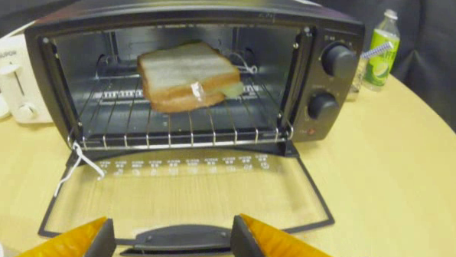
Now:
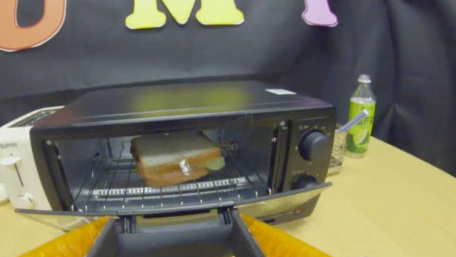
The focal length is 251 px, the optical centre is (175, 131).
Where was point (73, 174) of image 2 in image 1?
[75, 78]
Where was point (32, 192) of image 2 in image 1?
[32, 100]
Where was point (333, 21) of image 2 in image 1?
out of view
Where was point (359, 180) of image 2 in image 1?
[375, 114]
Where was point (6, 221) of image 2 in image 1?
[8, 137]
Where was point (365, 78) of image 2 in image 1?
[391, 14]
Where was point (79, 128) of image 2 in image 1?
[80, 22]
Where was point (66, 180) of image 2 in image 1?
[67, 85]
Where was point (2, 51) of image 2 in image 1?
out of view
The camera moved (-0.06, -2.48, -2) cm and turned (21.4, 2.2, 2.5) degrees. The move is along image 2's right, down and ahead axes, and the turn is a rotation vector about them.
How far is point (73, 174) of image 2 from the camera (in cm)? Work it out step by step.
Same point in image 1: (75, 78)
Lens distortion: too large to triangulate
Depth ≈ 28.7 cm
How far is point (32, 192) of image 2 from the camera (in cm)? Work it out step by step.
Same point in image 1: (32, 100)
Lens distortion: too large to triangulate
Depth ≈ 32.7 cm
